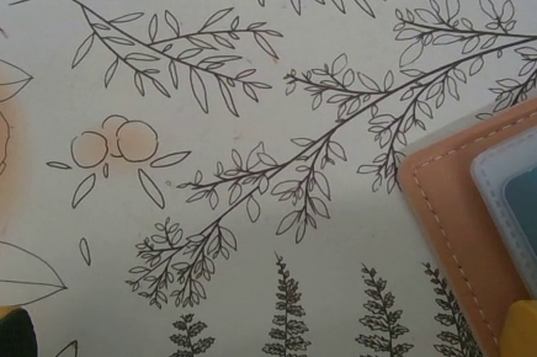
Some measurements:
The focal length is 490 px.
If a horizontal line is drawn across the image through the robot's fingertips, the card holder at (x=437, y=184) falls above it.
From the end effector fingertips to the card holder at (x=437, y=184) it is 5 centimeters.
